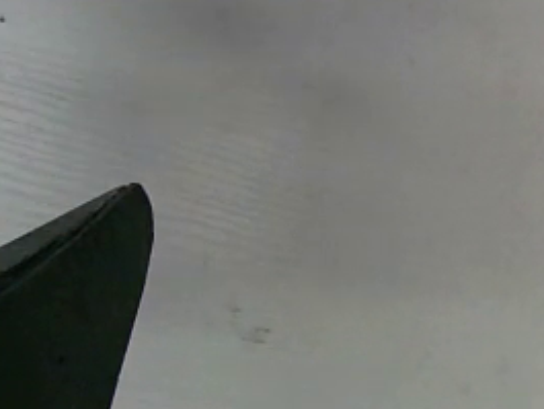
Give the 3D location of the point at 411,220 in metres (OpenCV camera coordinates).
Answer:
(0.049, 0.006, 0.279)

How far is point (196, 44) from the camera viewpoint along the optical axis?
0.813 feet

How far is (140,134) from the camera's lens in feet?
0.84

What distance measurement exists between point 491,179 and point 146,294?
0.401 ft

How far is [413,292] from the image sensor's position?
0.29m

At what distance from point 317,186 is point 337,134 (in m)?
0.02

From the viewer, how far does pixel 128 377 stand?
0.29 m

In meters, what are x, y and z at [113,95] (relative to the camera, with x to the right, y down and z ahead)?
(-0.047, -0.033, 0.251)

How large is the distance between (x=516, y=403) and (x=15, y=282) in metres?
0.25

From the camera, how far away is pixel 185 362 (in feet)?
0.94

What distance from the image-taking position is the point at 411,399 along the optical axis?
0.31m

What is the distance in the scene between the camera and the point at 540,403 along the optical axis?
1.036ft

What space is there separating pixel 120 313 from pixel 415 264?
162 mm

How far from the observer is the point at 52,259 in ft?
0.38

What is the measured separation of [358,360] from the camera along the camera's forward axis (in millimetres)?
296

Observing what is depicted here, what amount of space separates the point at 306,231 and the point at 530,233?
0.272ft

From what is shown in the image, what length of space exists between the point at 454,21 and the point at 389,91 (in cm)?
3.2

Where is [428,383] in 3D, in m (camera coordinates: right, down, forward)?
(0.059, 0.066, 0.304)
